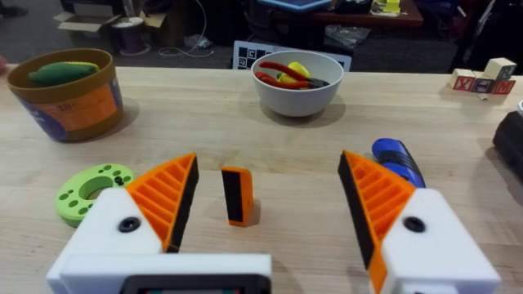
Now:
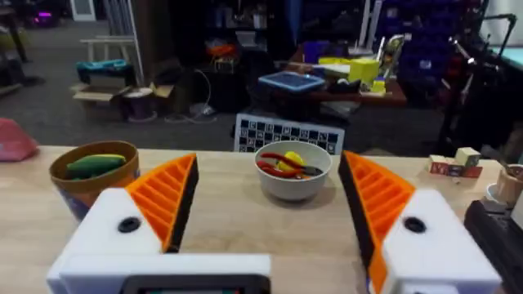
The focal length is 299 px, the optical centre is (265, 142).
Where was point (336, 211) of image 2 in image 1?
[344, 129]
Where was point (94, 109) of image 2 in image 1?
[82, 41]
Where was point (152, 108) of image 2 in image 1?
[144, 40]
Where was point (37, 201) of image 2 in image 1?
[6, 120]
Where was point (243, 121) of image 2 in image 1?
[241, 48]
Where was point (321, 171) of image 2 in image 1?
[330, 83]
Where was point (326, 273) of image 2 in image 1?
[334, 191]
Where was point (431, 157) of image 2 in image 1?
[456, 71]
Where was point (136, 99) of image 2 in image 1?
[126, 29]
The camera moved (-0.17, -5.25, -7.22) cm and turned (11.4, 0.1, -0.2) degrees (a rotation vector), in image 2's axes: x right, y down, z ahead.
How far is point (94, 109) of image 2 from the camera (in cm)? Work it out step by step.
In image 1: (82, 41)
Lens distortion: small
Without the rotation = (82, 41) rotated by (-11.4, -0.1, 0.2) degrees = (90, 103)
Disparity in y = 103 - 109 = -6 px, too small to triangulate
Depth: about 345.4 cm
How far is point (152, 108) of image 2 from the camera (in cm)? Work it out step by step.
In image 1: (144, 40)
Lens distortion: small
Without the rotation = (144, 40) rotated by (-11.4, -0.1, 0.2) degrees = (149, 103)
Disparity in y = 103 - 108 = -5 px, too small to triangulate
Depth: about 332.0 cm
